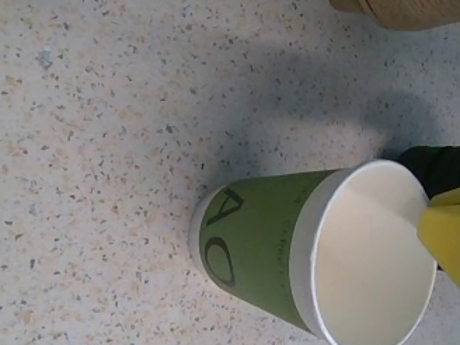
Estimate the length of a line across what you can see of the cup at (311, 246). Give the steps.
True size ≈ 7.3 cm
Opposite edges: (301, 174), (325, 339)
Size in the image = √((325 - 301)² + (339 - 174)²) = 167 px
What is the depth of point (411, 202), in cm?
26.1
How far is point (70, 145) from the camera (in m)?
0.261
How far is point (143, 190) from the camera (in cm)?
28.7
